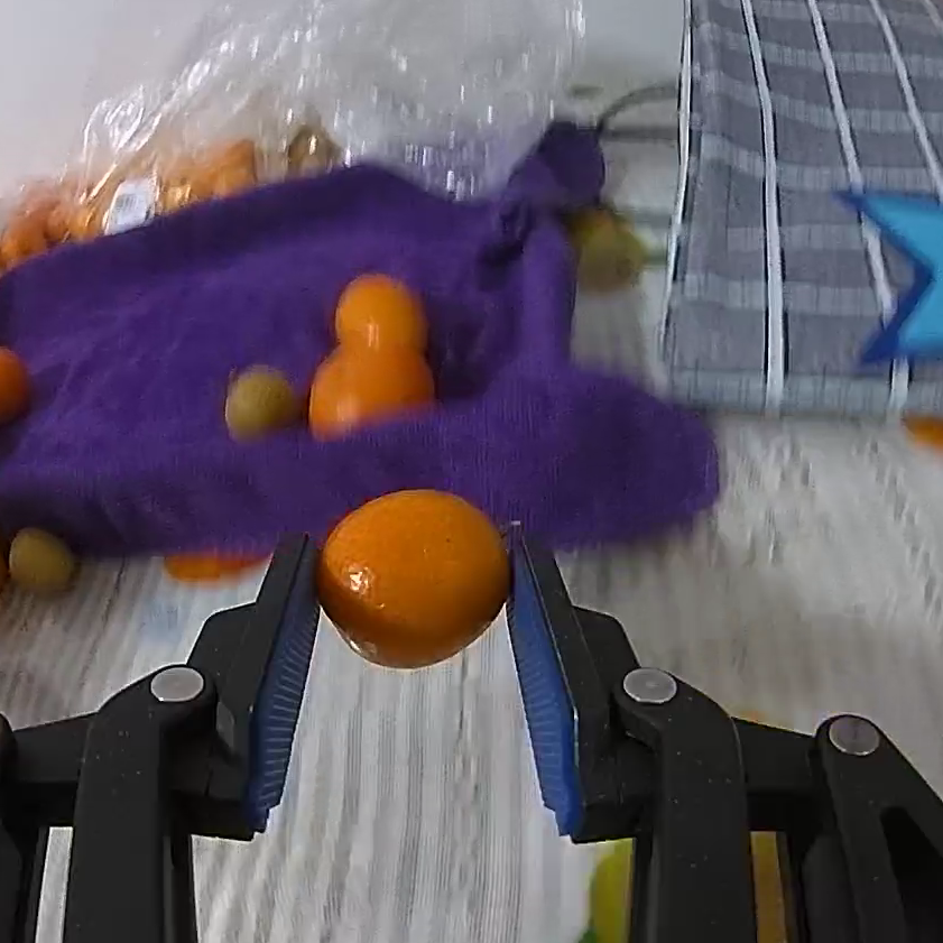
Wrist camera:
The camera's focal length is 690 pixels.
In a vertically flipped version of this photo, is the purple cloth seen at [133, 327] on the right or left? -> left
Panning which way, left or right, would bring the grey checked bag seen at [825, 80] through the centre of the view before it exits? -> right
If I flick the purple cloth seen at [133, 327] sideways toward whichever left-or-right border of the image is closest, does it go left or right? -> left
